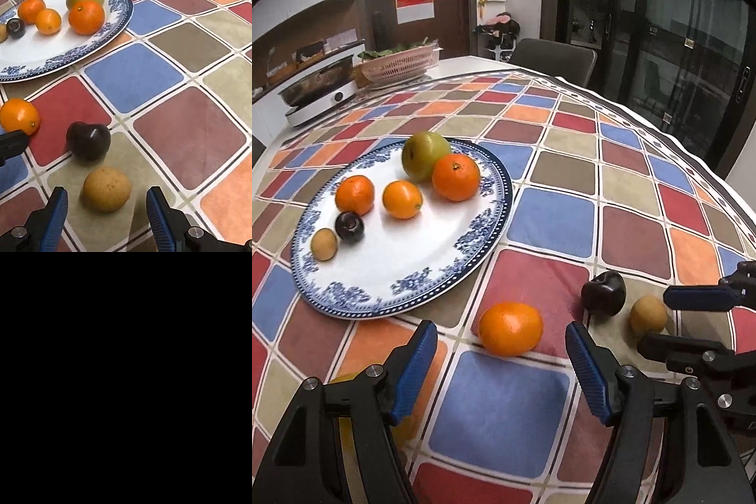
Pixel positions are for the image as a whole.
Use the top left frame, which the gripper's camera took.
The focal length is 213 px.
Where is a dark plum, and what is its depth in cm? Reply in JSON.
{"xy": [88, 141], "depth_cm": 13.4}
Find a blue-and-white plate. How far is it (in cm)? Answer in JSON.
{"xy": [21, 63], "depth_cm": 20.9}
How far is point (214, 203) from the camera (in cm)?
12.3
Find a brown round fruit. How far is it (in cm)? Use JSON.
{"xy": [107, 189], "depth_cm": 11.7}
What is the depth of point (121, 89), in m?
0.176
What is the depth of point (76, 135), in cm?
13.7
